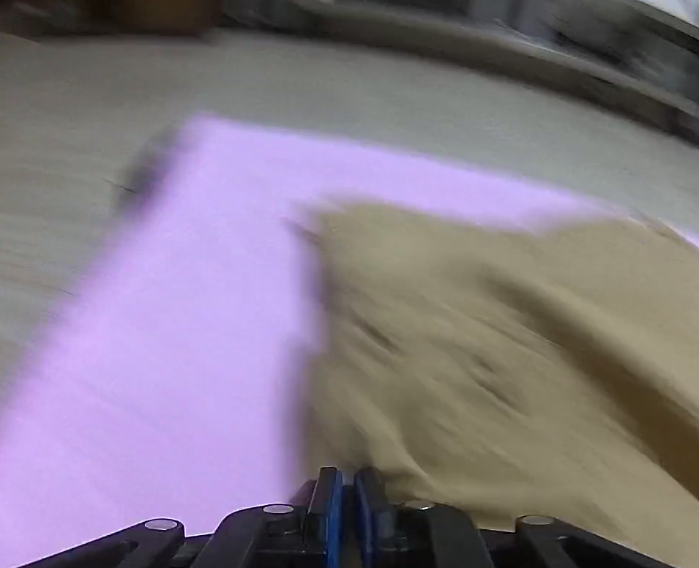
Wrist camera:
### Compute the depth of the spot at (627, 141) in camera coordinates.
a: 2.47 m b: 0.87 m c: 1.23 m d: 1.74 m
d

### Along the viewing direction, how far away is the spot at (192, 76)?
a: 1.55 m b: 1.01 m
a

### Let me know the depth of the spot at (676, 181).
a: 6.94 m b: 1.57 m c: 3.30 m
b

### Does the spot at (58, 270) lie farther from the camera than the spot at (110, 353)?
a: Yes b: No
a

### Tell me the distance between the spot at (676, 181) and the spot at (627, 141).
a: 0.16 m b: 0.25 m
b

